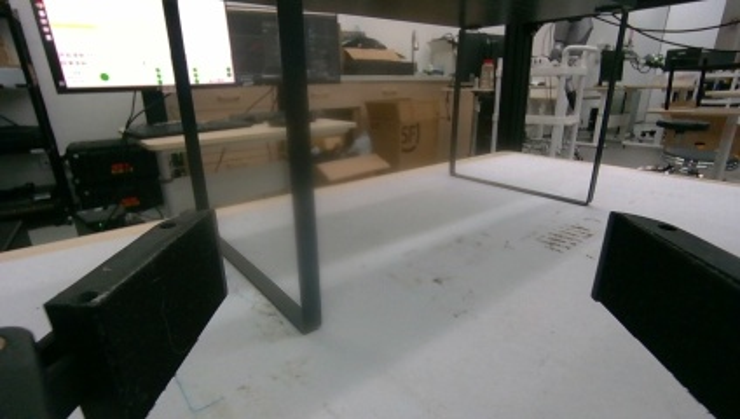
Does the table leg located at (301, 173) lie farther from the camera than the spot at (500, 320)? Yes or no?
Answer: No
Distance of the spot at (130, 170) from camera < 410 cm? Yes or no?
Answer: Yes
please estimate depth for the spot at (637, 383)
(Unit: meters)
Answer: 0.180 m
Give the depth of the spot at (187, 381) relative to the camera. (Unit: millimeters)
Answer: 185 mm
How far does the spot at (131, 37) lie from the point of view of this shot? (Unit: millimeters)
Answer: 1359 mm
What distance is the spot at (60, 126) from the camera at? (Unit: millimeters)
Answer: 2400 mm
